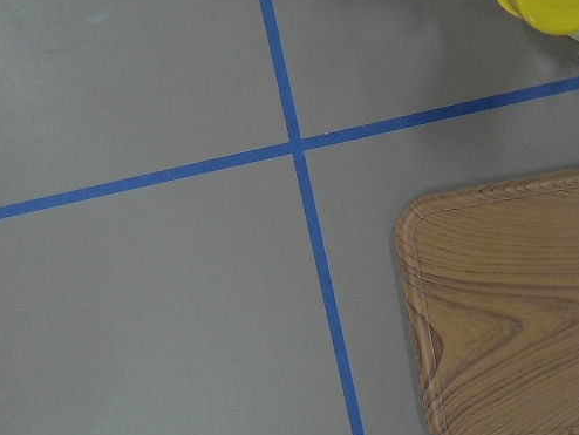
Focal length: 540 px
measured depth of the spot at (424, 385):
44.5 cm
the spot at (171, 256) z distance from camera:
47.5 cm
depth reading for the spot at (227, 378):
47.4 cm
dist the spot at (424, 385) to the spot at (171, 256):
24.1 cm
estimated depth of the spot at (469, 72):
44.3 cm
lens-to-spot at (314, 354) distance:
46.5 cm
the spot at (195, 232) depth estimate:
47.2 cm
